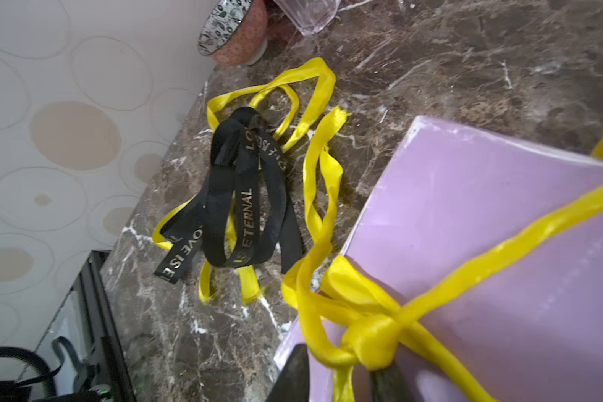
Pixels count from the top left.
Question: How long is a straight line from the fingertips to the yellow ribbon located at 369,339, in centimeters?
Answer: 2.4cm

